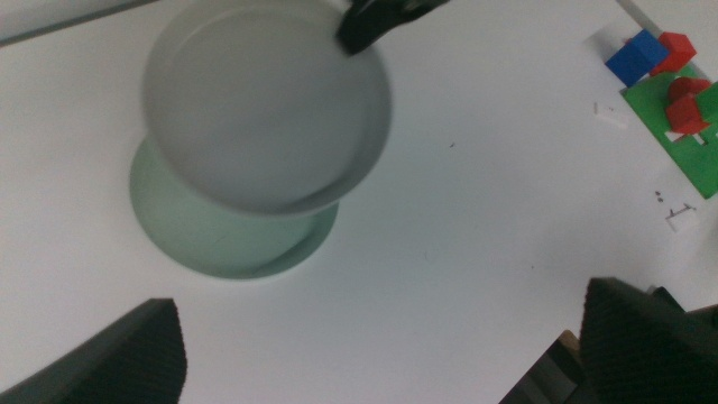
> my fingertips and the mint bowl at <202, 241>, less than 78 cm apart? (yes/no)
yes
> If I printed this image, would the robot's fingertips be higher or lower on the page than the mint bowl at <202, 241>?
lower
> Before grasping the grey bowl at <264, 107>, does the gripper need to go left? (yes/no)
yes
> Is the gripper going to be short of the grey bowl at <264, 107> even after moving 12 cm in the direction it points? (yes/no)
yes
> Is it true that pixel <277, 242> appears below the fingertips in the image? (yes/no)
no
